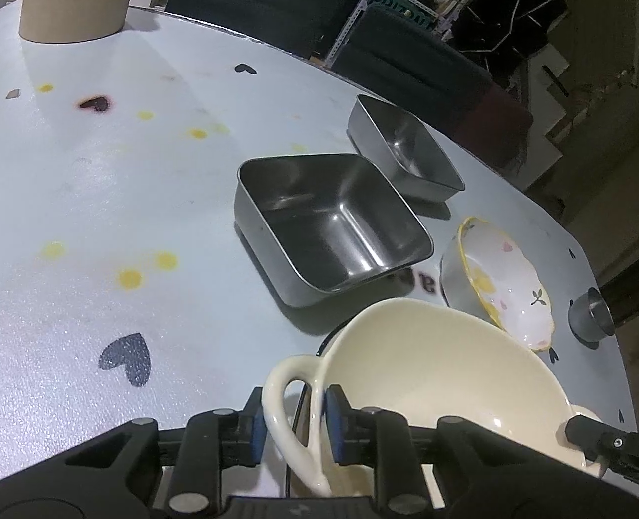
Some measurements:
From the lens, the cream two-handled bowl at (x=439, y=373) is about 8.5 inches away.
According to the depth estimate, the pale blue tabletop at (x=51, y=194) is 7.9 inches from the camera.
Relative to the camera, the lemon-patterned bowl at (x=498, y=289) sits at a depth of 14.4 inches.
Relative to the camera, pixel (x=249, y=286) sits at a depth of 9.2 inches.
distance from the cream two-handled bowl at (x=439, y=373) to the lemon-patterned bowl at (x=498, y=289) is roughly 7.6 inches
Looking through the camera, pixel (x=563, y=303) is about 18.4 inches away.
